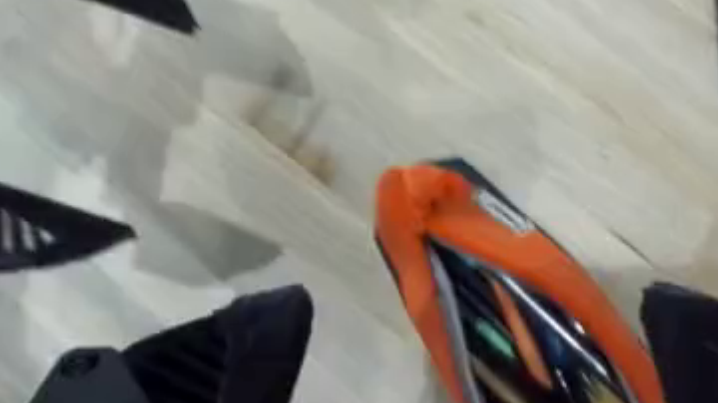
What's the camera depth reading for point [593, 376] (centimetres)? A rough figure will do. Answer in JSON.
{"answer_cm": 40}
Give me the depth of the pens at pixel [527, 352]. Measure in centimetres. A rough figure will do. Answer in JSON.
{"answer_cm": 41}
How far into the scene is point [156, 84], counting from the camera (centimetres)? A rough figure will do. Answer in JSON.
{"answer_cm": 53}
